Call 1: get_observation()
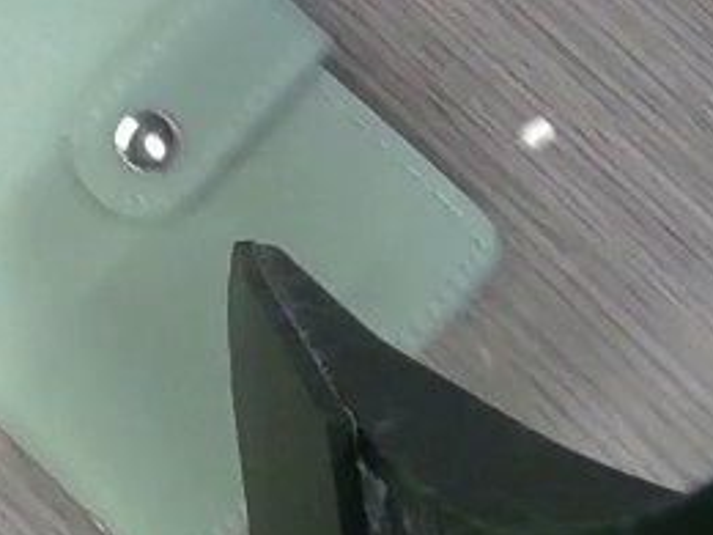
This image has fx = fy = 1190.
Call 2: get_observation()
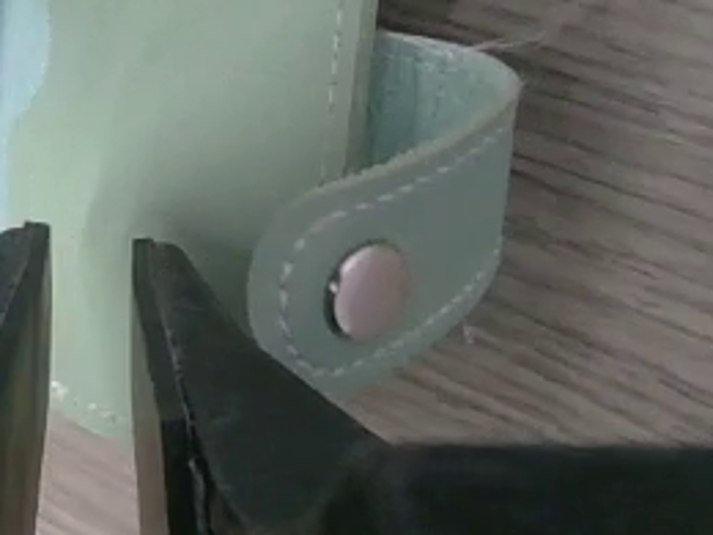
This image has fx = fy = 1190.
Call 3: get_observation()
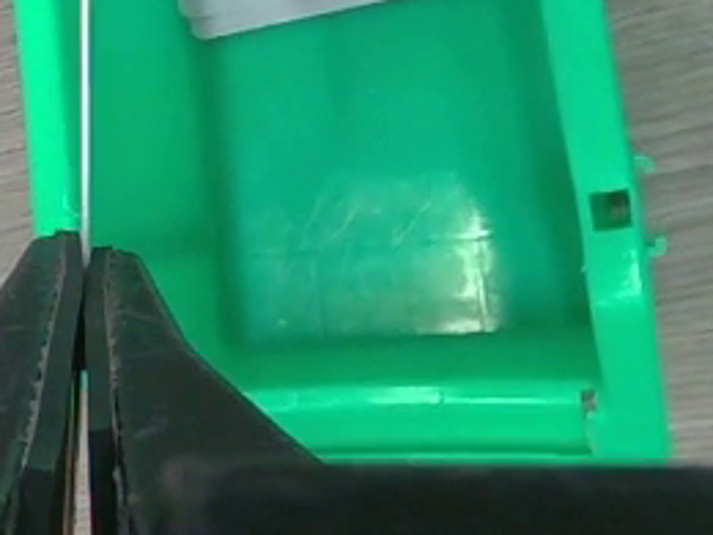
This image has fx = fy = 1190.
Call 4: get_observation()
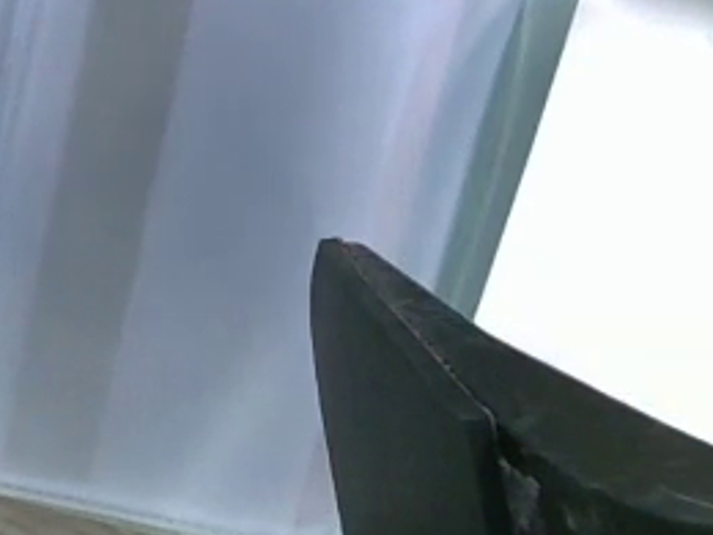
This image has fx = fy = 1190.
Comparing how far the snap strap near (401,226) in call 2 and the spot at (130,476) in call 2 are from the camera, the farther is the spot at (130,476) in call 2.
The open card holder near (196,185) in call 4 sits 161 millimeters from the camera.
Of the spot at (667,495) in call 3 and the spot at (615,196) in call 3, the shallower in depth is the spot at (667,495) in call 3.
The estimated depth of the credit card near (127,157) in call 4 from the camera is 158 millimeters.
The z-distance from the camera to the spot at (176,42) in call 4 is 155 millimeters.
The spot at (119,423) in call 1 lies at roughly 191 millimeters from the camera.
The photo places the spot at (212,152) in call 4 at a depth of 160 millimeters.
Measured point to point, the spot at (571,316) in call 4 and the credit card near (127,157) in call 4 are 64 millimeters apart.
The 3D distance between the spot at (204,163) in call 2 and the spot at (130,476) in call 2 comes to 70 millimeters.
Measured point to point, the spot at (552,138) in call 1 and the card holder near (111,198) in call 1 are 73 millimeters apart.
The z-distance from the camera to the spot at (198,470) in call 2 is 81 millimeters.
